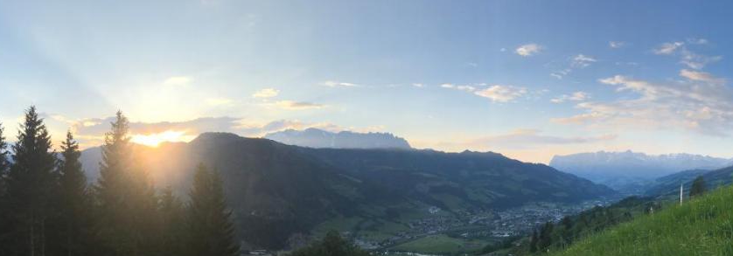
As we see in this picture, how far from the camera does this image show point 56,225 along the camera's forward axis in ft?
125

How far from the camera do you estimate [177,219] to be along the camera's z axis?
43374 mm

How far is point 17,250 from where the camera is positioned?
114 ft

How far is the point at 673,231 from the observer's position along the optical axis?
875cm

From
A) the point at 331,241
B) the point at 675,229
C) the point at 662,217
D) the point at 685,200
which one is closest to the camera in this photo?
the point at 675,229

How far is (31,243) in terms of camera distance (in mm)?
34876

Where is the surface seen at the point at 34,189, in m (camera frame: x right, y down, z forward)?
(-26.66, 4.89, 36.18)

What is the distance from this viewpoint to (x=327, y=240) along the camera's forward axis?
66.5 meters

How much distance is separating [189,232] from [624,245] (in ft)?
128

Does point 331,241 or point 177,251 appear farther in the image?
point 331,241

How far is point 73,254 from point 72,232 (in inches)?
73.8

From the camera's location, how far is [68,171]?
39271mm

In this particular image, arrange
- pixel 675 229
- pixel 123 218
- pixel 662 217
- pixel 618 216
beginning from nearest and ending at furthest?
pixel 675 229 < pixel 662 217 < pixel 618 216 < pixel 123 218

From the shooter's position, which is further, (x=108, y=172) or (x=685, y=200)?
(x=108, y=172)

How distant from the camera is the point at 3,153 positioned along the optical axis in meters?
46.2

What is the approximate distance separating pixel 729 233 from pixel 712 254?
7.18ft

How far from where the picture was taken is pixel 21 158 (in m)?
38.7

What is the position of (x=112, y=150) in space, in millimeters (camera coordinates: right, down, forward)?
(-20946, 1864, 37629)

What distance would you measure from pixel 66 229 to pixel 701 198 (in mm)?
43430

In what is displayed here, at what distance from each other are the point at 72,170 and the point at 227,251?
1508cm

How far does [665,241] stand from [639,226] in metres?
3.64

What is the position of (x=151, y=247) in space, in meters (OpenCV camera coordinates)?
(-18.69, 10.37, 39.48)

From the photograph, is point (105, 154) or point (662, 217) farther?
point (105, 154)
